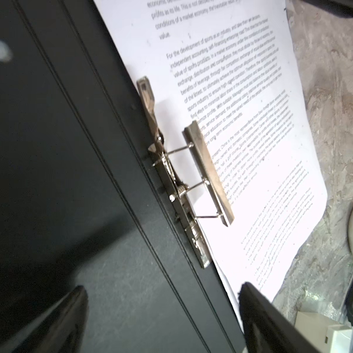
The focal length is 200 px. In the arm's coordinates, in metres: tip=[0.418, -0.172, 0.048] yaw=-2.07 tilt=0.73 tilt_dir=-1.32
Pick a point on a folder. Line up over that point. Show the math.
Folder: pixel (8, 183)
Spot straight below the gripper: (131, 271)
Offset right in the picture ≈ -0.058 m
Offset up in the picture ≈ 0.050 m
Picture right, in the arm's axes = (cos(yaw), sin(yaw)) = (cos(-2.07), sin(-2.07)) = (-0.479, -0.878)
Picture up, in the arm's axes = (-sin(yaw), cos(yaw)) = (0.878, -0.479)
Move = offset right × picture right + offset up × picture up = -0.058 × (-0.479, -0.878) + 0.050 × (0.878, -0.479) = (0.072, 0.027) m
Goal = tip + move = (0.418, -0.172) + (0.072, 0.027) = (0.490, -0.145) m
Length of the move = √(0.072² + 0.027²) = 0.077 m
Lined up to begin with (within 0.02 m)? 0.077 ≥ 0.02, so no
